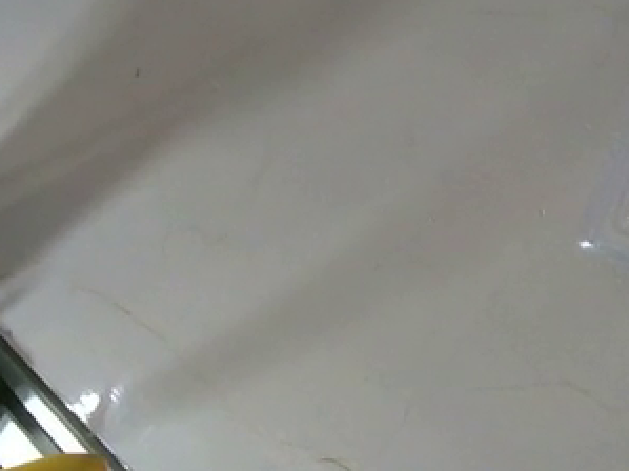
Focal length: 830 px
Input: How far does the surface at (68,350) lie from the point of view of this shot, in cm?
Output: The surface at (68,350) sits about 40.3 cm away.
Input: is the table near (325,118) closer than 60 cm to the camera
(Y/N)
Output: Y
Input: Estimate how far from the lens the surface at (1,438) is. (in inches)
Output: Depth: 16.4 in.
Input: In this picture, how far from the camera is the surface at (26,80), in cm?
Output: Around 45.0 cm.
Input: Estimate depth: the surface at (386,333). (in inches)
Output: Approximately 12.9 in.
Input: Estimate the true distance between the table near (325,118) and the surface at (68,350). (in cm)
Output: About 16.7 cm apart.
